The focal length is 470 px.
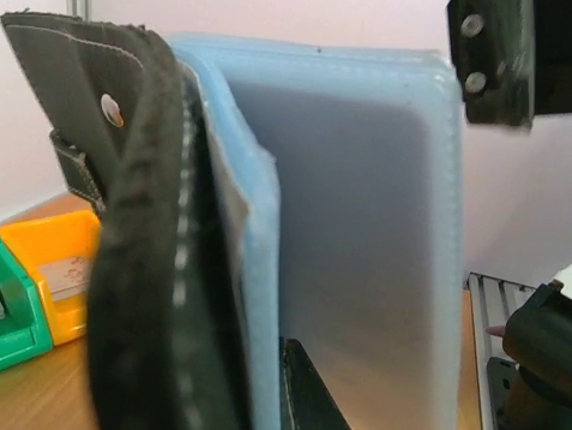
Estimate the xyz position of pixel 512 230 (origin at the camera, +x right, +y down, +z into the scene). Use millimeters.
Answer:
(332, 21, 714)

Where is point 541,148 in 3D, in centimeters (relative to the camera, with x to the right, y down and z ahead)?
(34.8, -9.1, 66.1)

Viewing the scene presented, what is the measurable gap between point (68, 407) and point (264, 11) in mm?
577

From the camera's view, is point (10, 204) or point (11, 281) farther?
point (10, 204)

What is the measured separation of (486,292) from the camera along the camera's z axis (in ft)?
2.349

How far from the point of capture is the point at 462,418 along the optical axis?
0.482 meters

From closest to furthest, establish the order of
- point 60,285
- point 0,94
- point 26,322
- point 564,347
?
point 564,347 < point 26,322 < point 60,285 < point 0,94

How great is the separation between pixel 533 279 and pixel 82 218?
66.1 centimetres

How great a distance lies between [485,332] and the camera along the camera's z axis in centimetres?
62.4

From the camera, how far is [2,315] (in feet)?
1.659

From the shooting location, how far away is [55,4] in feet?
2.423

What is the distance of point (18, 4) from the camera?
0.668 meters

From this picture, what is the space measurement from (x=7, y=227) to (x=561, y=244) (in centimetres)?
75.0

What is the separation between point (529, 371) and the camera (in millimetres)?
438

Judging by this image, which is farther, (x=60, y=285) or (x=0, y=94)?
(x=0, y=94)

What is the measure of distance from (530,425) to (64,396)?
43.0 centimetres

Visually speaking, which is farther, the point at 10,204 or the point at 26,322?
the point at 10,204

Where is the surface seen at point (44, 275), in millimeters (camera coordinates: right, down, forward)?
(-304, 77, 573)

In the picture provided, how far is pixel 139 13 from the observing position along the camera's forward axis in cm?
75.4

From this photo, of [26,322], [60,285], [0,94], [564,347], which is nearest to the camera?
[564,347]

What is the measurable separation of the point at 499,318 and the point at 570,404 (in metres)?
0.242

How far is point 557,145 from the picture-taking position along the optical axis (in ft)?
2.149

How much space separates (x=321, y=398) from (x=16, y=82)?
80.0 centimetres
